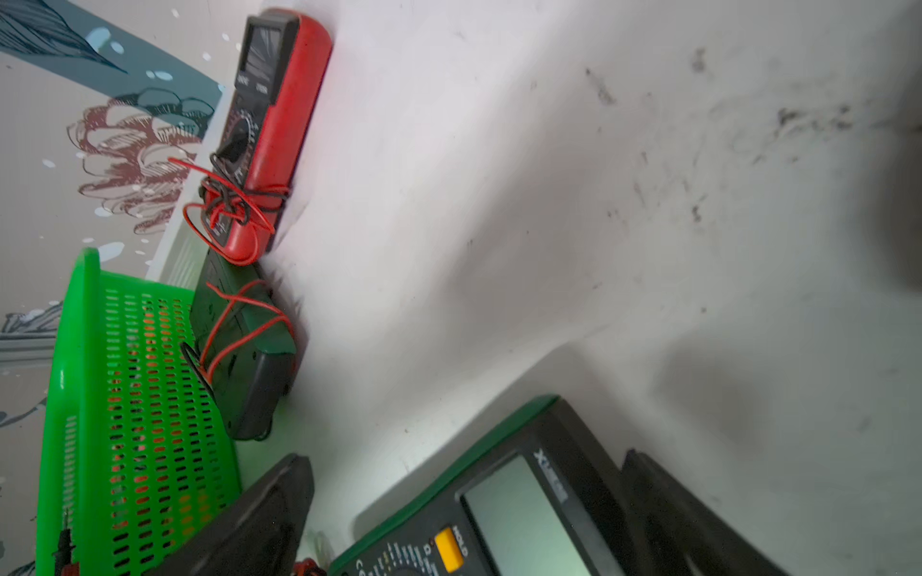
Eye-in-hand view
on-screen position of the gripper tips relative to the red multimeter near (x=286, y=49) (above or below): below
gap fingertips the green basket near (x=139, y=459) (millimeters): 287
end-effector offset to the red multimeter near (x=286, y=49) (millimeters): left: 132 / up: 126 / forward: 220
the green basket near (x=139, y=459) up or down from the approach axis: down
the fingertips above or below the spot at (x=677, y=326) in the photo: below
